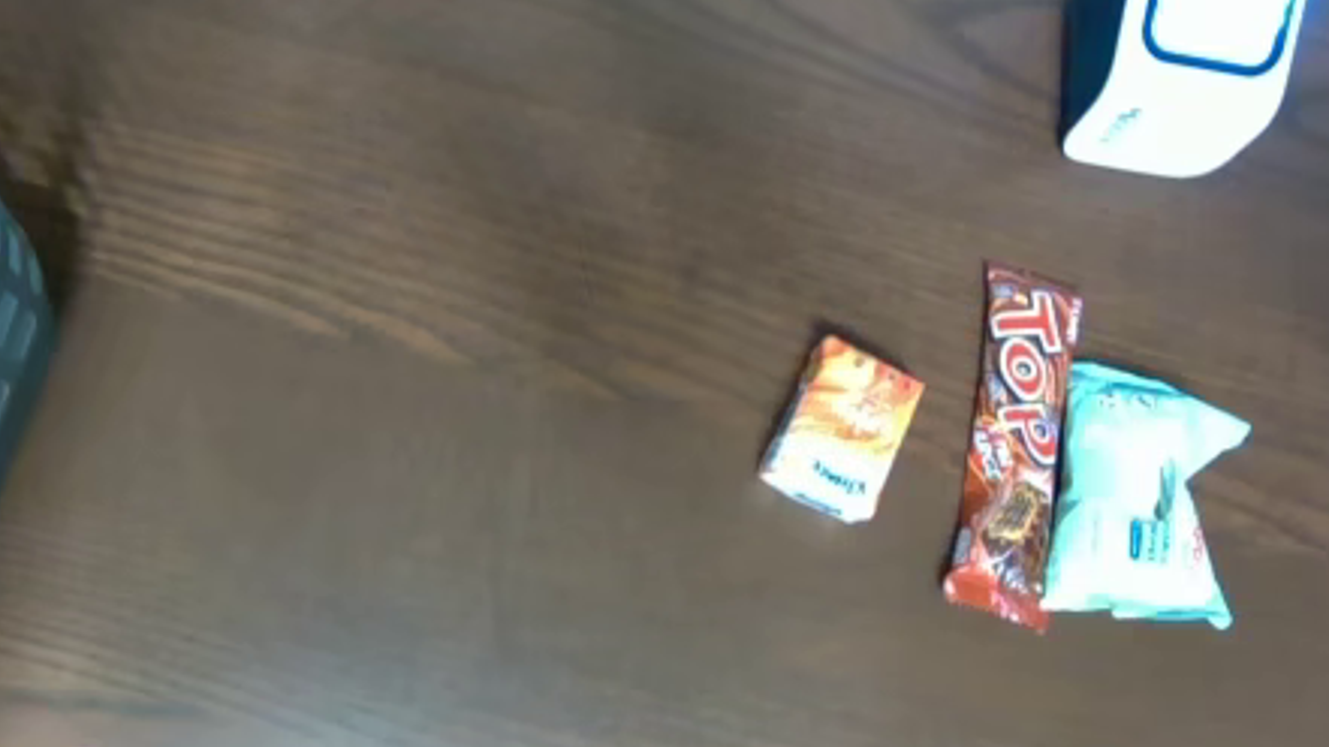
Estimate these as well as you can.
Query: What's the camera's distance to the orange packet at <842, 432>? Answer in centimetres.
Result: 45.8
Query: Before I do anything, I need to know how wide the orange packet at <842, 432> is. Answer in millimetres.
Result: 54
